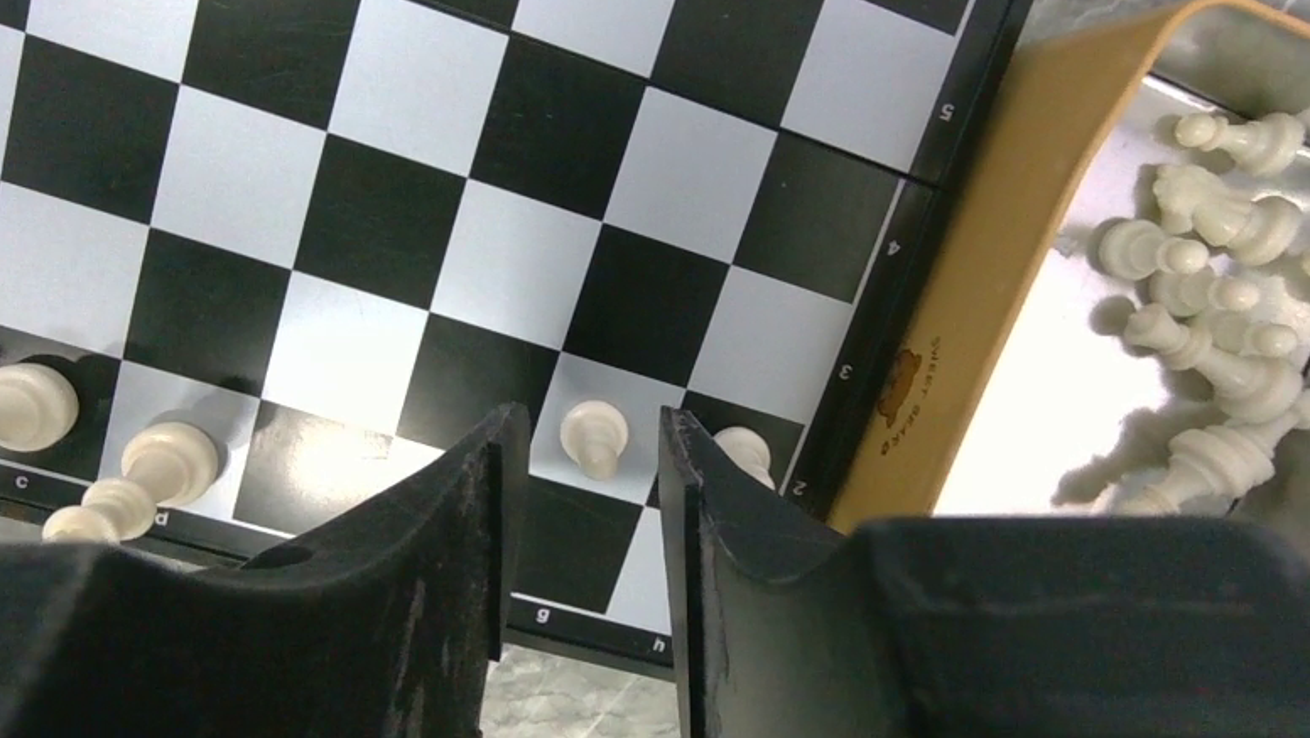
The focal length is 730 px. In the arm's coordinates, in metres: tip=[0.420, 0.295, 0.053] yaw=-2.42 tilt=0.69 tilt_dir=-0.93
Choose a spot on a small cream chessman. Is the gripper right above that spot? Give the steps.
Small cream chessman: pixel (24, 411)
Where the gripper would land: (590, 390)
Offset right in the picture ~ -0.123 m
Offset up in the picture ~ 0.000 m
Picture right, in the arm's axes = (cos(yaw), sin(yaw)) = (cos(-2.42), sin(-2.42)) = (-0.751, -0.661)
Picture up, in the arm's axes = (-sin(yaw), cos(yaw)) = (0.661, -0.751)
Move = offset right * picture right + offset up * picture up = -0.123 * (-0.751, -0.661) + 0.000 * (0.661, -0.751) = (0.092, 0.081) m
New position = tip + move = (0.420, 0.295) + (0.092, 0.081) = (0.512, 0.376) m
Distance to move = sqrt(0.092**2 + 0.081**2) = 0.123 m
Lined up (within 0.02 m)? 0.123 >= 0.02, so no
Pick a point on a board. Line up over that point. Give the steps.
Board: pixel (357, 184)
Where the gripper would land: (590, 390)
Offset right in the picture ~ -0.052 m
Offset up in the picture ~ 0.048 m
Picture right, in the arm's axes = (cos(yaw), sin(yaw)) = (cos(-2.42), sin(-2.42)) = (-0.751, -0.661)
Picture up, in the arm's axes = (-sin(yaw), cos(yaw)) = (0.661, -0.751)
Move = offset right * picture right + offset up * picture up = -0.052 * (-0.751, -0.661) + 0.048 * (0.661, -0.751) = (0.071, -0.002) m
New position = tip + move = (0.420, 0.295) + (0.071, -0.002) = (0.491, 0.293) m
Distance to move = sqrt(0.071**2 + (-0.002)**2) = 0.071 m
Lined up before the move (within 0.02 m)? 0.071 >= 0.02, so no
